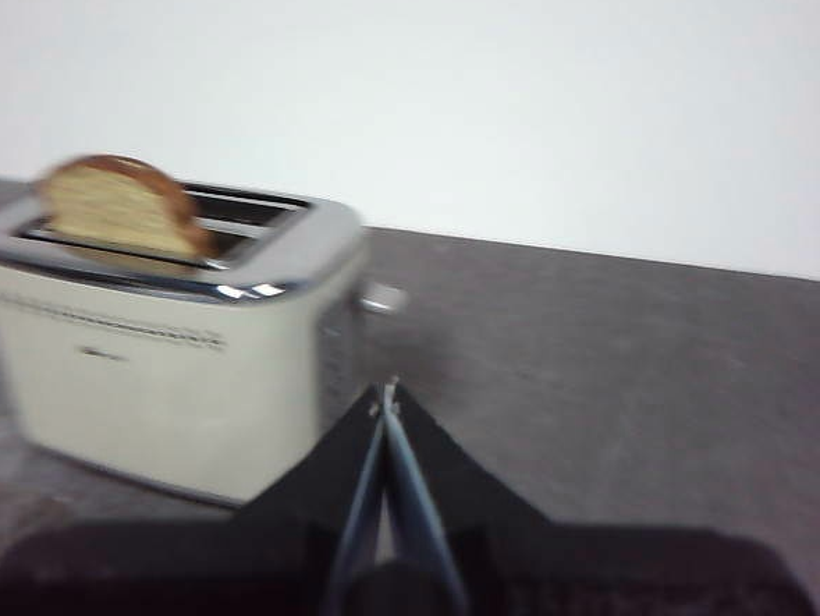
Relative to my fingers, the bread is on my left.
Depth-wise, along the approach, the button lies in front of the fingers by 29.2 centimetres.
The gripper's remaining advance to be level with the toaster is 23.1 centimetres.
In the photo, the toaster is found to the left of the gripper.
The sideways correction needed to align the end effector with the button is 0.2 centimetres to the left.
The approach depth from the fingertips to the bread is about 26.8 centimetres.
